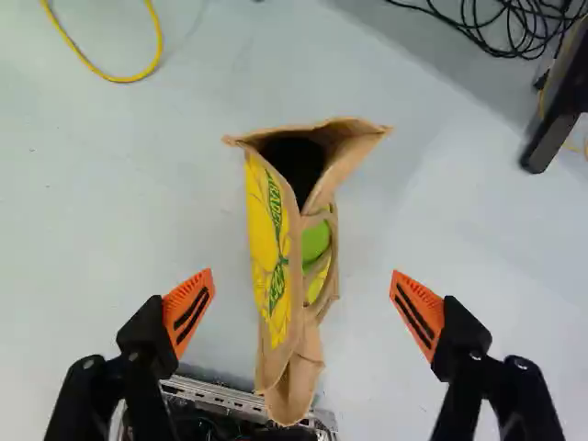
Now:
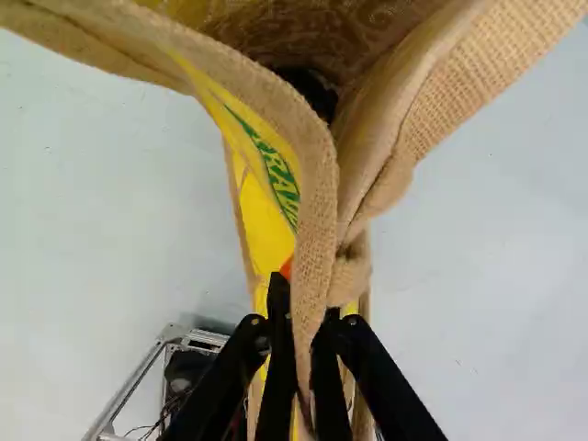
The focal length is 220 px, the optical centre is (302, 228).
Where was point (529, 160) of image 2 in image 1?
[464, 220]
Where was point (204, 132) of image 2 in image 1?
[195, 185]
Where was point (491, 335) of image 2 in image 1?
hidden
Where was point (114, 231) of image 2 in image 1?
[96, 266]
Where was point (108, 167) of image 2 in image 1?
[104, 208]
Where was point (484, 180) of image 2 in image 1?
[429, 235]
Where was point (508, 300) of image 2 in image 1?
hidden
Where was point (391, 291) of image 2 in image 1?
[357, 334]
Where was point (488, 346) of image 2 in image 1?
hidden
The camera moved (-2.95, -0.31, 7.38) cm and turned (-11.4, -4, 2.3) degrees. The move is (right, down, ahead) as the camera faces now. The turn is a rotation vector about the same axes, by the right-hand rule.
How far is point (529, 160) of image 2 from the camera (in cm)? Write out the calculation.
Match in image 1: (464, 220)
Lens distortion: too large to triangulate
Estimated depth ≈ 50.2 cm
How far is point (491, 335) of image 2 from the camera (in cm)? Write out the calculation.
Match in image 1: hidden, so can't triangulate
Estimated depth ≈ 65.9 cm
